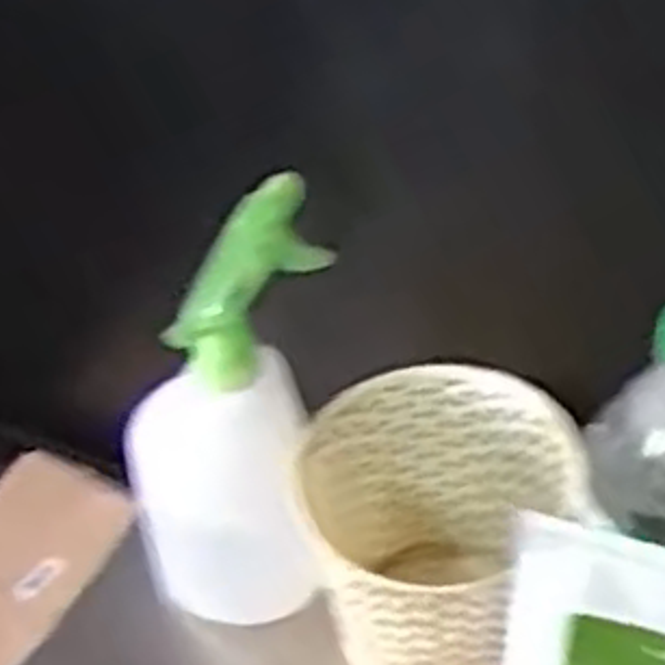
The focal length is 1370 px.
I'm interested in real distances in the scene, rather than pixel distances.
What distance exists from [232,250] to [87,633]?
714 millimetres

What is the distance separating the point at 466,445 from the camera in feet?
2.439

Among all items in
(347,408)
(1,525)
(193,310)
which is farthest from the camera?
(1,525)

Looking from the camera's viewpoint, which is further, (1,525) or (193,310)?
(1,525)

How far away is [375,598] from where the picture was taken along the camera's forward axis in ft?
2.142

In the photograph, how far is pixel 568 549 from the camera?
1.700ft

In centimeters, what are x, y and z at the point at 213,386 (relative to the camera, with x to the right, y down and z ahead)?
(-5.6, 2.6, 64.8)

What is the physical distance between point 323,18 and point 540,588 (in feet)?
1.326

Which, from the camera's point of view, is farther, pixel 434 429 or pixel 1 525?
pixel 1 525

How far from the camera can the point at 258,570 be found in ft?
2.461

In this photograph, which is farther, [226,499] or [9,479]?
[9,479]

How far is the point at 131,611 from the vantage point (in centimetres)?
123.6

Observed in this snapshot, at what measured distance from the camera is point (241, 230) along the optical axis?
2.089 ft

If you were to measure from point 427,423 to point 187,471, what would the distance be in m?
0.131

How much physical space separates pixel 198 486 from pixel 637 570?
0.932ft

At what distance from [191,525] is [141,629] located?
1.793ft

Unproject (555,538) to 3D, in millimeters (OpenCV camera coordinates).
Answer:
(86, 79, 520)

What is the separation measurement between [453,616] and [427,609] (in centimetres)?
1.4

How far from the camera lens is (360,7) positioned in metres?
0.828

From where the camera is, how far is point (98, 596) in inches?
48.38

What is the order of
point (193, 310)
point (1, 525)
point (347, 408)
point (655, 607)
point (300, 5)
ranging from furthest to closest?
point (1, 525) → point (300, 5) → point (347, 408) → point (193, 310) → point (655, 607)

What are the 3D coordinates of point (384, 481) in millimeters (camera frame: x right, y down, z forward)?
(29, 84, 763)

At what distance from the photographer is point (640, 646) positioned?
53.5 centimetres
